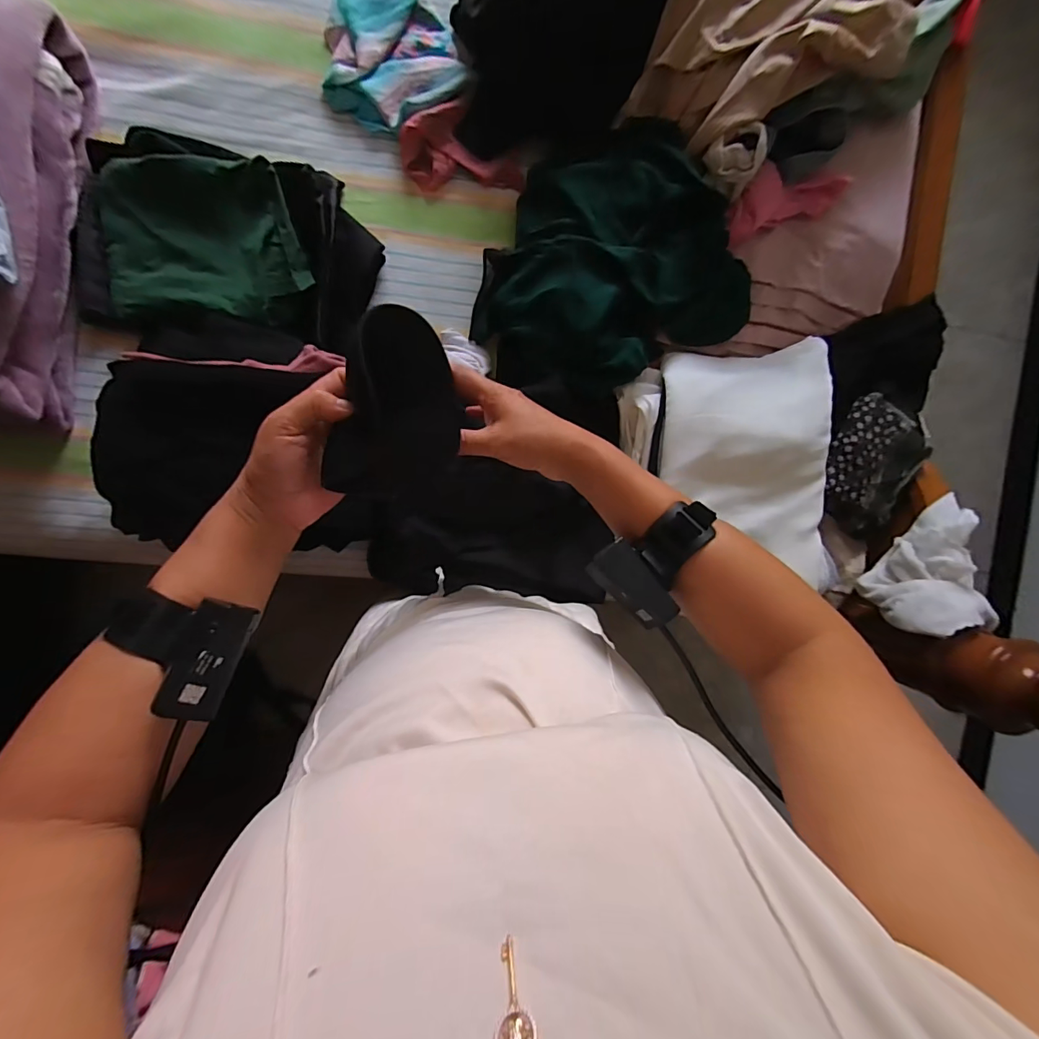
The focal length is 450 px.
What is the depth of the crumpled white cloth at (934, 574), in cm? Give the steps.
Endpoints: (977, 516), (882, 617)
True size: about 20.6 cm
Apparent size = sqrt((977 - 882)^2 + (617 - 516)^2) = 139 px
Distance = focal length * true size / apparent size = 450 * 20.6 / 139 = 66.7 cm
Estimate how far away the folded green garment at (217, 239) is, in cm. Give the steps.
Endpoints: (102, 242), (300, 242)
True size: about 26.3 cm
Apparent size = 300 - 102 = 198 px
Distance = focal length * true size / apparent size = 450 * 26.3 / 198 = 59.8 cm
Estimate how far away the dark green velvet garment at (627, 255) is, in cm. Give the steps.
Endpoints: (476, 299), (749, 299)
True size: about 38.7 cm
Apparent size = 749 - 476 = 273 px
Distance = focal length * true size / apparent size = 450 * 38.7 / 273 = 63.8 cm
